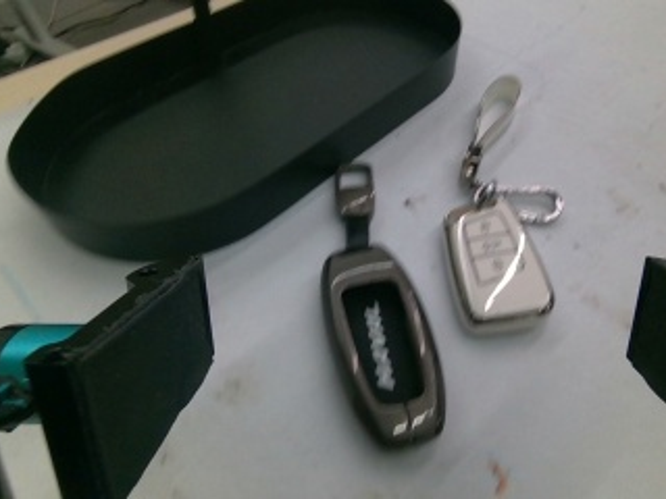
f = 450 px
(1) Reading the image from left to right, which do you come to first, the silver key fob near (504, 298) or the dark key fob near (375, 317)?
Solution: The dark key fob.
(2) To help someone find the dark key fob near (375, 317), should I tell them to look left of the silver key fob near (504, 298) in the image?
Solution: Yes.
